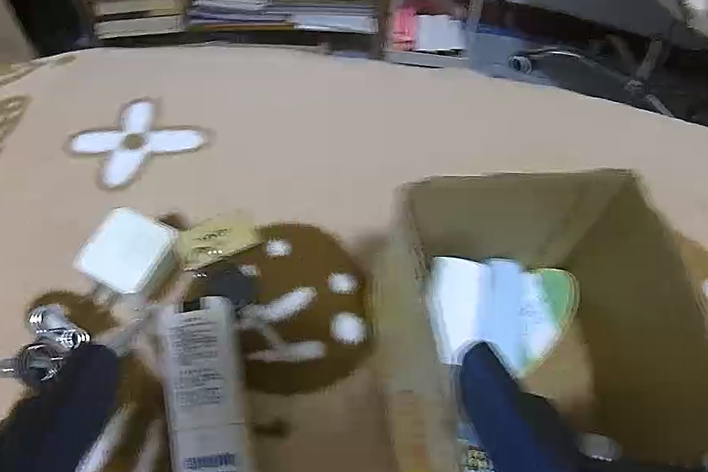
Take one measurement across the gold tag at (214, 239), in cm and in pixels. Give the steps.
Physical size ≈ 5.4 cm
Opposite edges: (177, 255), (253, 224)
Apparent size = √((253 − 177)² + (255 − 224)²) = 82 px
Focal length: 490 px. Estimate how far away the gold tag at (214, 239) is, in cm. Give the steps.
Depth = focal length × physical size / apparent size = 490 × 5.4 / 82 = 32.3 cm
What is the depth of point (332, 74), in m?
0.436
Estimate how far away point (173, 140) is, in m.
0.377
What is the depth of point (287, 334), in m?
0.282
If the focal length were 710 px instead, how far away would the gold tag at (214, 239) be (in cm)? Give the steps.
Depth = focal length × physical size / apparent size = 710 × 5.4 / 82 = 46.8 cm
